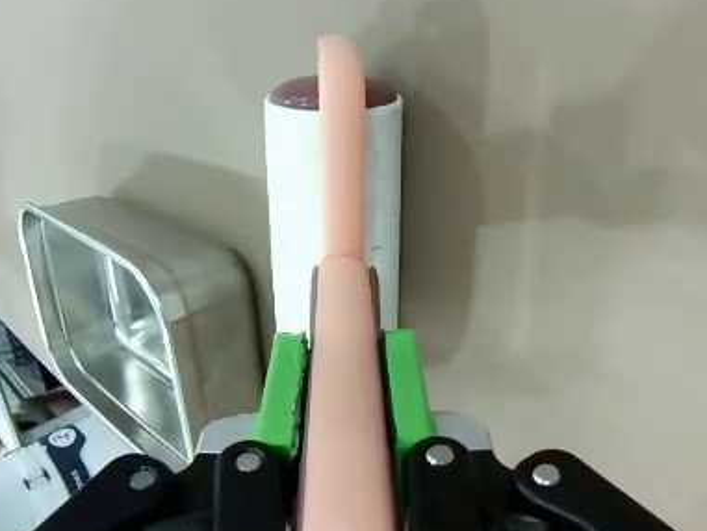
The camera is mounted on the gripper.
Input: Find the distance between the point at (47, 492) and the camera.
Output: Along the camera's viewing axis, the point at (47, 492) is 73.1 centimetres out.
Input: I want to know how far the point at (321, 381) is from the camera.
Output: Seen from the camera, the point at (321, 381) lies at a depth of 13.1 centimetres.
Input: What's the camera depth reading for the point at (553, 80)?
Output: The distance between the lens and the point at (553, 80) is 18.3 centimetres.
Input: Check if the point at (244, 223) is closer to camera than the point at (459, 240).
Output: Nope.
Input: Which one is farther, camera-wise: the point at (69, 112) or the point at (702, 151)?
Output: As for the point at (69, 112) and the point at (702, 151), the farther away is the point at (69, 112).
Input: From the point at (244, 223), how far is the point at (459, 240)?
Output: The 3D distance between the point at (244, 223) and the point at (459, 240) comes to 12.4 centimetres.
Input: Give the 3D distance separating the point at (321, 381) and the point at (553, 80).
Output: The real-world distance between the point at (321, 381) and the point at (553, 80) is approximately 11.2 centimetres.
